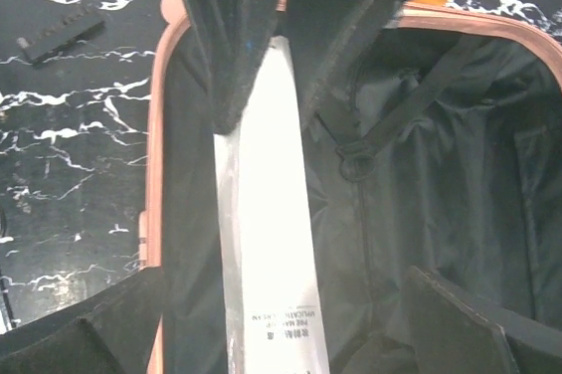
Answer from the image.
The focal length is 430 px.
[request] whats the distance gripper tips -> the white carton at column 278, row 362
1. 3.0 centimeters 2. 5.2 centimeters
[reply] 1.
